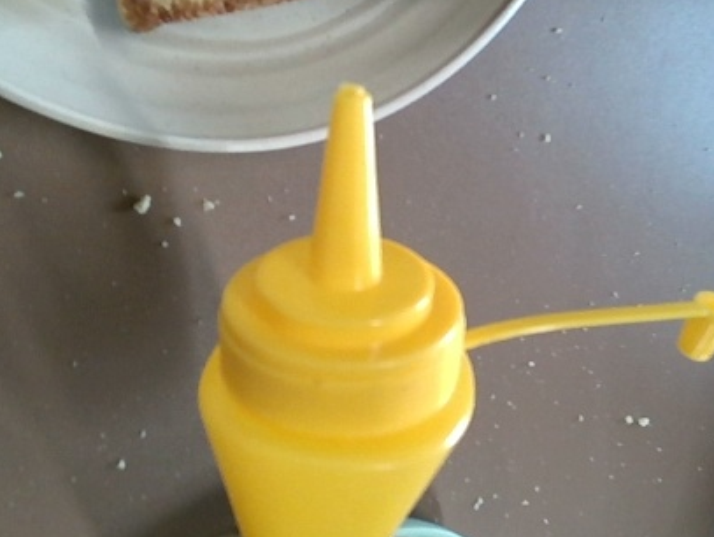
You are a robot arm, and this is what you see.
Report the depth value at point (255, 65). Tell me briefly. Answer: The camera is separated from point (255, 65) by 17.2 centimeters.
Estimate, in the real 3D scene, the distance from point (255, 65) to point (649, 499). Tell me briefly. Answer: A straight line from point (255, 65) to point (649, 499) would be 41.3 centimeters long.
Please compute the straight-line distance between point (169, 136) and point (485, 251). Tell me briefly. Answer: Point (485, 251) lies at a distance from point (169, 136) of about 14.4 centimeters.
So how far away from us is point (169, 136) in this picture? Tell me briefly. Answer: Point (169, 136) is at a depth of 15.6 centimeters.
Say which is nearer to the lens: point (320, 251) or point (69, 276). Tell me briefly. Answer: Of point (69, 276) and point (320, 251), the one nearer the lens is point (320, 251).
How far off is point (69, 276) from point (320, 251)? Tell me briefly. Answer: A straight line from point (320, 251) to point (69, 276) would be 11.2 centimeters long.
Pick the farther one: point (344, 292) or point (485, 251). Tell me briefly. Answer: From the camera's viewpoint, the farther of point (344, 292) and point (485, 251) is point (485, 251).
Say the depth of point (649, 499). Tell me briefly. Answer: From the lens, point (649, 499) is about 45.0 centimeters away.
